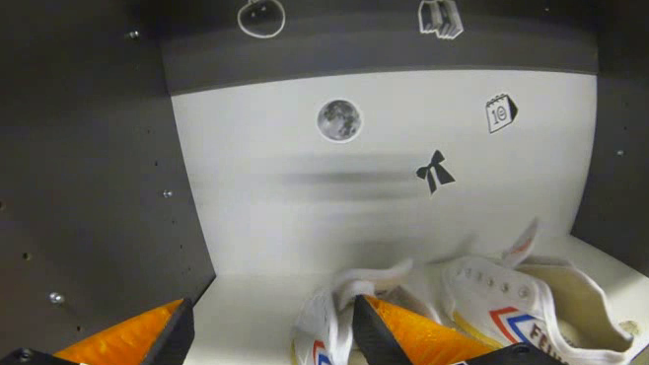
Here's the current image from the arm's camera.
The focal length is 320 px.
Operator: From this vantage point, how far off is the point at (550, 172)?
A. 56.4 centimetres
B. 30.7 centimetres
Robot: B.
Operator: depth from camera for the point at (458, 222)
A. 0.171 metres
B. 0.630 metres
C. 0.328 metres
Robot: C.
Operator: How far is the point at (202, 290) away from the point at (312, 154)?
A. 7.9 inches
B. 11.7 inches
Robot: A.
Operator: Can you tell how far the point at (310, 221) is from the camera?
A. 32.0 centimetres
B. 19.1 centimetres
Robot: A.
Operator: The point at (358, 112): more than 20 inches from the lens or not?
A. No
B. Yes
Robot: A.
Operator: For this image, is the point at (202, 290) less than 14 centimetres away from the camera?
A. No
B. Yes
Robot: A.
